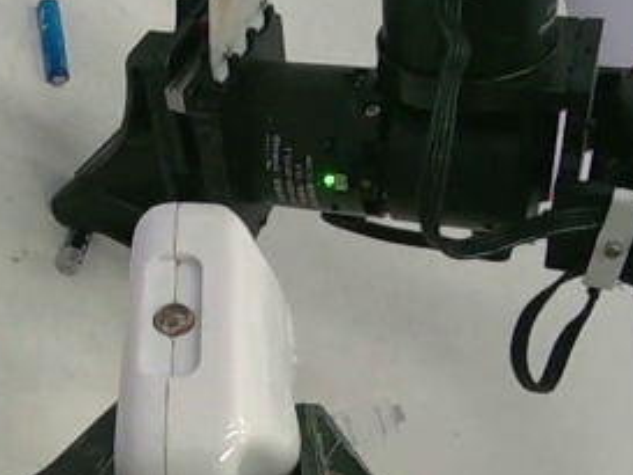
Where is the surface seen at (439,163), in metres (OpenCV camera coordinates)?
(0.041, -0.024, 0.313)

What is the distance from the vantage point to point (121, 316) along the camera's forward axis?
0.425 m

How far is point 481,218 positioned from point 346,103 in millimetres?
64

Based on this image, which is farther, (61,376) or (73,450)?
(61,376)

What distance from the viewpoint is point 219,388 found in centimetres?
10.2

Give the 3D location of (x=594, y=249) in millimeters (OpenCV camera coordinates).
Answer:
(91, 4, 306)

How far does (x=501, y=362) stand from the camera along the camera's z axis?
0.673 metres

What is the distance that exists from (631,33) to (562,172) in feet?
2.581

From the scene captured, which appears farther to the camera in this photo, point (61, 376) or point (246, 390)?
point (61, 376)

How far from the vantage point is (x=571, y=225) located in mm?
304

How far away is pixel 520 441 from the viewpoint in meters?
0.655

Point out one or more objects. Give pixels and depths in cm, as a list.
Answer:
- remote control [198,351]: 10.5 cm

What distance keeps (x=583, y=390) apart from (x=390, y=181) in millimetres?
486

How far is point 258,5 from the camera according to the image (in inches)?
13.64

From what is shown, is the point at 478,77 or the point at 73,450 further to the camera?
the point at 478,77

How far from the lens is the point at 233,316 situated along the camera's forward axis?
109 millimetres

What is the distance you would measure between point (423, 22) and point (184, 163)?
0.106 m

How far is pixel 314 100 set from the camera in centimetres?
33.8
